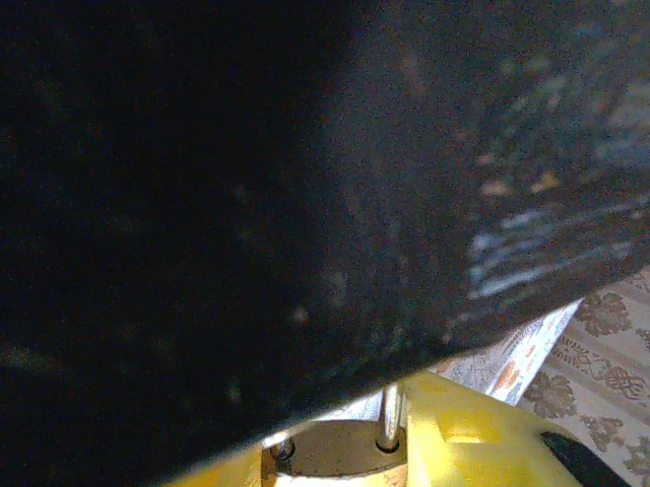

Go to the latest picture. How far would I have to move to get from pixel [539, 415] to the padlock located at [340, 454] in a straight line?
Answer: ~610 mm
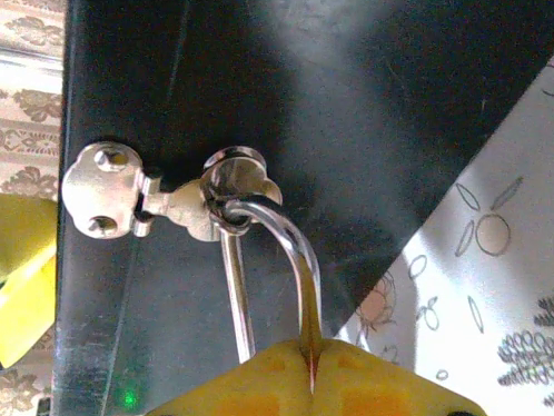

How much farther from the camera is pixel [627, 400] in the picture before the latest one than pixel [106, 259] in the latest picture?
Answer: 428 mm
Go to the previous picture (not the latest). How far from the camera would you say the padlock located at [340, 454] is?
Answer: ~79 mm
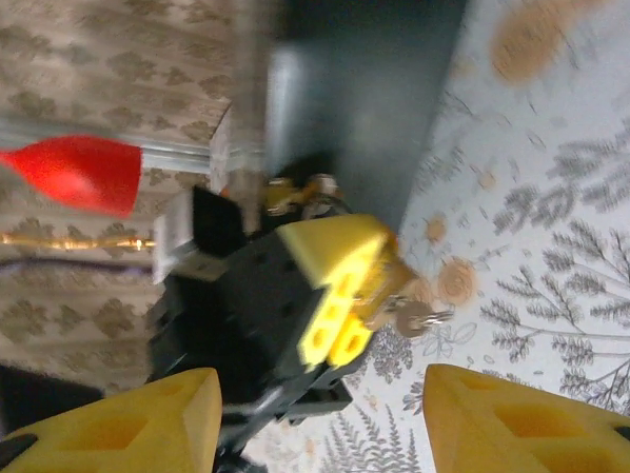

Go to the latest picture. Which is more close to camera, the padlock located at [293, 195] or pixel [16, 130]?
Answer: The padlock located at [293, 195]
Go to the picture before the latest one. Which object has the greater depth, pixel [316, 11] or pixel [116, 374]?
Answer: Pixel [116, 374]
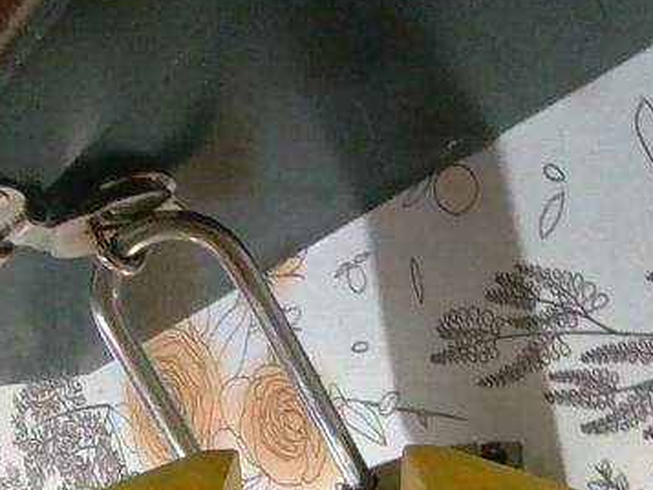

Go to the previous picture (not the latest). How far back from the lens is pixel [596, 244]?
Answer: ~184 mm
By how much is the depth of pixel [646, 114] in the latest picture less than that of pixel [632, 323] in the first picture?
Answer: 434 mm
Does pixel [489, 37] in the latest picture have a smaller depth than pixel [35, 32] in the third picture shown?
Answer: Yes
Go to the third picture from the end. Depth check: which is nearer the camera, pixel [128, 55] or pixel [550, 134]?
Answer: Pixel [128, 55]
